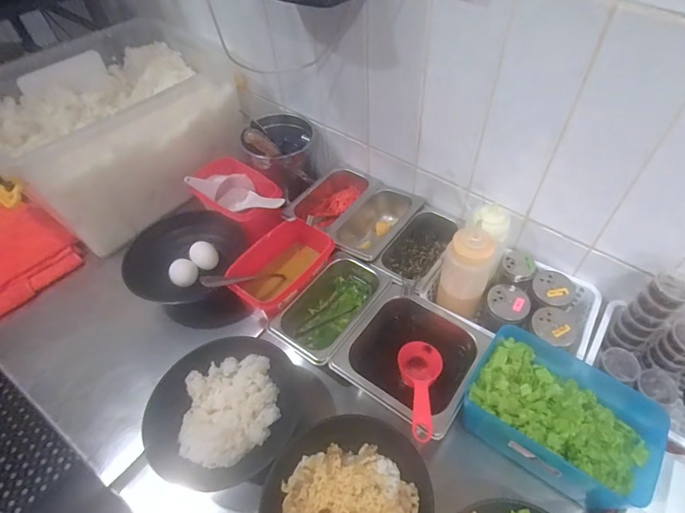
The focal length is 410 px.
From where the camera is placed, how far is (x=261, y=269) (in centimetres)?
68.8

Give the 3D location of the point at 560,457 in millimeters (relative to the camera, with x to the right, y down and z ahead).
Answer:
(252, 233, 451)

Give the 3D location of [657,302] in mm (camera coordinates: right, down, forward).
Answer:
(410, 61, 493)

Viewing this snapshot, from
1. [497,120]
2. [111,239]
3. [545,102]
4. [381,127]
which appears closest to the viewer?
[545,102]

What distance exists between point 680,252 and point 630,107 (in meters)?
0.206

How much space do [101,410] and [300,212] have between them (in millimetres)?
415

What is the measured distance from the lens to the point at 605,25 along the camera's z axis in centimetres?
38.8

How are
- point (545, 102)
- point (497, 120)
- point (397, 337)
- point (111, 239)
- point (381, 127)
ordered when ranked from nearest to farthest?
1. point (545, 102)
2. point (497, 120)
3. point (397, 337)
4. point (381, 127)
5. point (111, 239)

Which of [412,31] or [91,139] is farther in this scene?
[91,139]

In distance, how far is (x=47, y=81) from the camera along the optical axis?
0.824 metres

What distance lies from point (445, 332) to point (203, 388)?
339 mm

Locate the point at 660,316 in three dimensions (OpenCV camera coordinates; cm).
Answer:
(42.1, 8.0, 50.1)

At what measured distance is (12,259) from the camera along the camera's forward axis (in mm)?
758

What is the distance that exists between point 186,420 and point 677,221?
2.181 ft

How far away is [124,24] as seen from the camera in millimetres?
891

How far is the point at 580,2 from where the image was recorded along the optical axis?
0.389m

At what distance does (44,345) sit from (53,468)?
0.912 meters

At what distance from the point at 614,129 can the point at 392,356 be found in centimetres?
41.3

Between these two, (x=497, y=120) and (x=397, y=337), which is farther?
(x=397, y=337)

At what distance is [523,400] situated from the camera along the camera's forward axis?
1.636 ft

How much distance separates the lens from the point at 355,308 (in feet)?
2.155

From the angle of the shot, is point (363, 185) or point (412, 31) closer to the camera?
point (412, 31)

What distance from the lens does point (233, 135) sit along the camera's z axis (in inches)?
34.20
